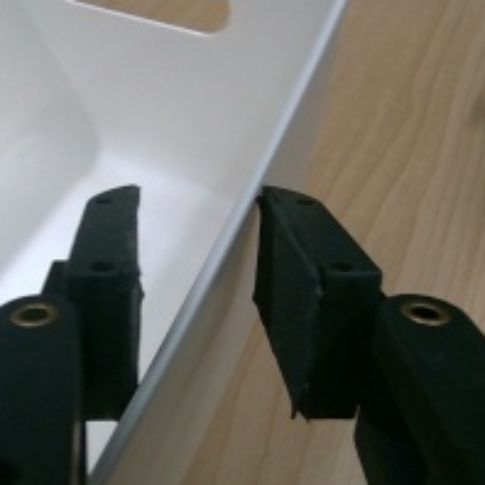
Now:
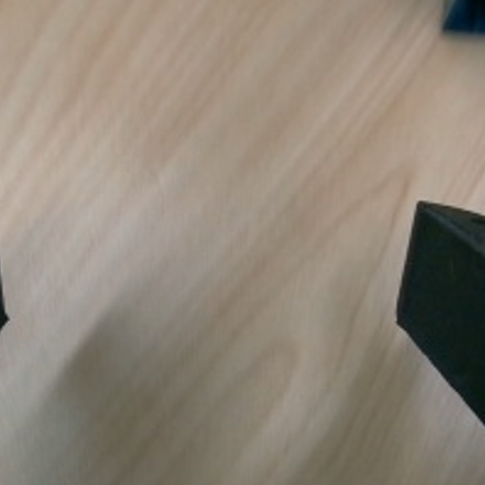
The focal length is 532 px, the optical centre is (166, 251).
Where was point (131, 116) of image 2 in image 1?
out of view
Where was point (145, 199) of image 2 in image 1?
out of view
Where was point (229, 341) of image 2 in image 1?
out of view
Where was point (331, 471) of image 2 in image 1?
out of view
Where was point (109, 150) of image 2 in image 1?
out of view
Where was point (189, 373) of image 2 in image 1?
out of view
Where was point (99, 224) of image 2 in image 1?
out of view
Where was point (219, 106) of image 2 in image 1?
out of view
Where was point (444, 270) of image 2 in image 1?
on the gripper
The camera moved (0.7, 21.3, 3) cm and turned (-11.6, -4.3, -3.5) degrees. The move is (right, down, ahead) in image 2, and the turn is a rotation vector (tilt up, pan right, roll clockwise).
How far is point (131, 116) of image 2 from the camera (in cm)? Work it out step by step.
Match in image 1: out of view, so can't triangulate
Estimated depth ≈ 13.7 cm
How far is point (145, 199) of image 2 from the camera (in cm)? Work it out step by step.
Match in image 1: out of view, so can't triangulate
Estimated depth ≈ 12.7 cm
